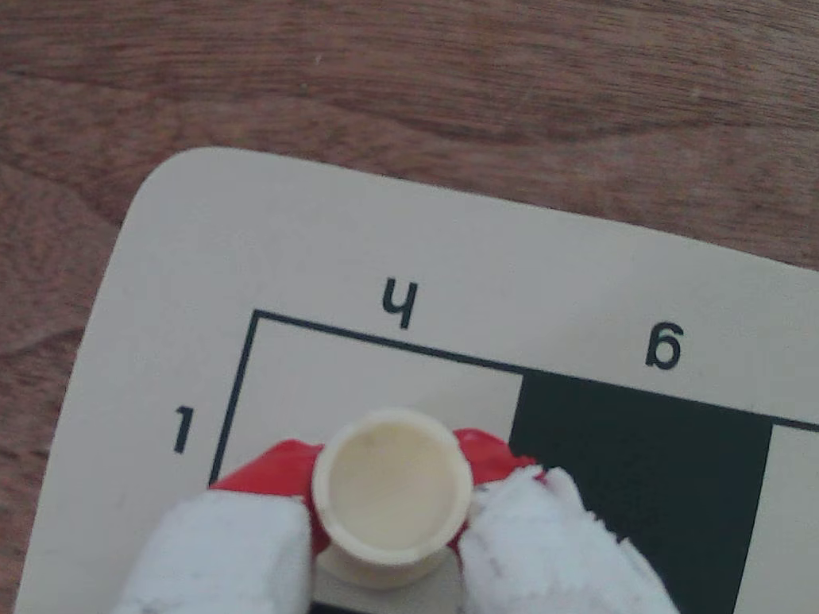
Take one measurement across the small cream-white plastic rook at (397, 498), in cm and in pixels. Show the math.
Real size ≈ 1.7 cm
Endpoints: (313, 498), (469, 498)
Apparent size = 469 − 313 = 156 px
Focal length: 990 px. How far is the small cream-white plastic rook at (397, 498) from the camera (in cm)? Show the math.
Distance from the camera = focal length × real size / apparent size = 990 × 1.7 / 156 = 10.8 cm
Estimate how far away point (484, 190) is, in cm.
13.9
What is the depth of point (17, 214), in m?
0.144
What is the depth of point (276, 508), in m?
0.102
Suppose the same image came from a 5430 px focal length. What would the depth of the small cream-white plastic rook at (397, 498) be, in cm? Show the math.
Distance from the camera = focal length × real size / apparent size = 5430 × 1.7 / 156 = 59.2 cm
